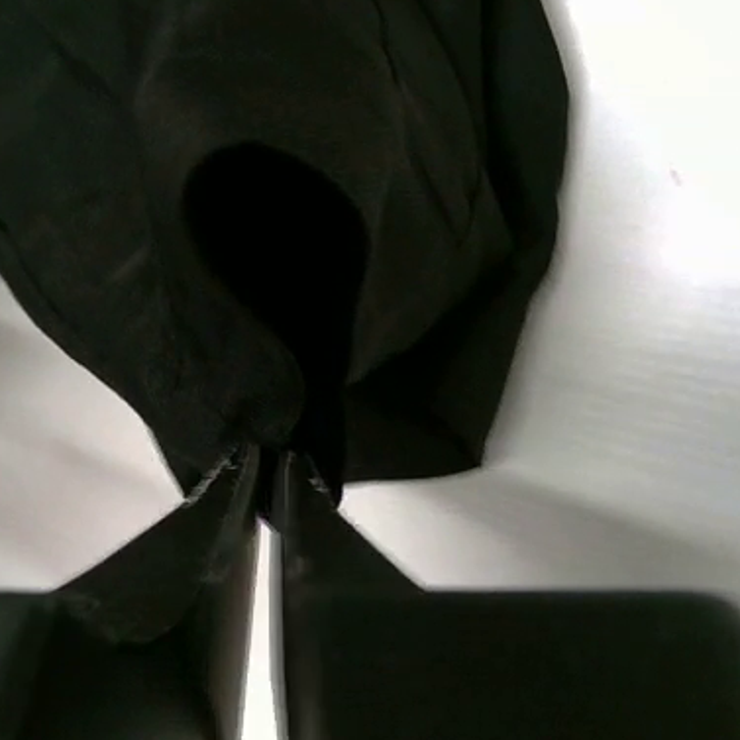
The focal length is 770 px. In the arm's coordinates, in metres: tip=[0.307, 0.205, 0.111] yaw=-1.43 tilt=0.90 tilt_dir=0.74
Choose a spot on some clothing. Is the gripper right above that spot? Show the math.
Clothing: pixel (246, 140)
Where the gripper would land: (455, 401)
Error right in the picture ≈ -0.011 m
Error up in the picture ≈ 0.064 m
Picture right, in the arm's axes = (cos(yaw), sin(yaw)) = (cos(-1.43), sin(-1.43)) = (0.140, -0.990)
Picture up, in the arm's axes = (-sin(yaw), cos(yaw)) = (0.990, 0.140)
Move = error right × picture right + error up × picture up = -0.011 × (0.140, -0.990) + 0.064 × (0.990, 0.140) = (0.062, 0.020) m
Target = tip + move = (0.307, 0.205) + (0.062, 0.020) = (0.369, 0.225) m
Distance to move = √(0.062² + 0.020²) = 0.065 m
Lined up (within 0.02 m)? 0.065 ≥ 0.02, so no
